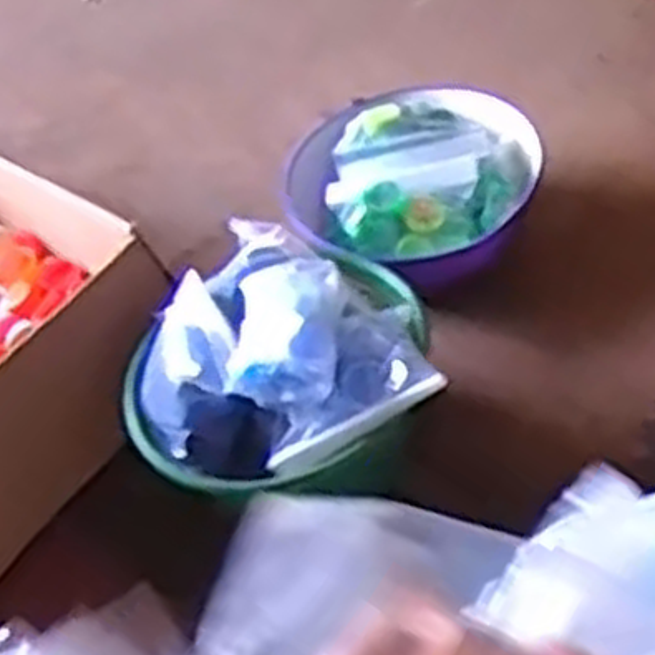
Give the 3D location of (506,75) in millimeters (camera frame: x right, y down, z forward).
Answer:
(175, -246, 1160)

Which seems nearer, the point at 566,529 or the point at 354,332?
the point at 566,529

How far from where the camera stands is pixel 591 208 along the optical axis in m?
0.978

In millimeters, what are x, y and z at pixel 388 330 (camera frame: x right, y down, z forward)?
(41, 2, 786)

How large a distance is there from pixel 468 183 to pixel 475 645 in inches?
23.23

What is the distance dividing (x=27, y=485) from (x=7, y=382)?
83mm

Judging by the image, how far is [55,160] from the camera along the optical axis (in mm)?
1255

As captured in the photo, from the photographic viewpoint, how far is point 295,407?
0.770 meters

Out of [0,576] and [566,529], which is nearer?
[566,529]

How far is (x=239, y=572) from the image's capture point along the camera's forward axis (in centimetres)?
42.4

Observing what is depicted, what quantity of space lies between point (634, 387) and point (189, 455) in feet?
1.030

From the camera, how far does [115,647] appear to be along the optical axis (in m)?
0.797

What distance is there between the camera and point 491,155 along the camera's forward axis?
95.4 cm

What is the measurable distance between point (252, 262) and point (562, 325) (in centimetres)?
23.4

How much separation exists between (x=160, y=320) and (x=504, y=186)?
0.302 meters

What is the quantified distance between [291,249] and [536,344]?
0.193m

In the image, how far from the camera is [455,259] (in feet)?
3.063

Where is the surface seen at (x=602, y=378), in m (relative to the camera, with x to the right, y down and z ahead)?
(0.199, 0.037, 0.858)

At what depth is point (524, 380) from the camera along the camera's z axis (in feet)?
2.799

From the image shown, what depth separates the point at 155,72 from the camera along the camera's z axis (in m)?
1.258
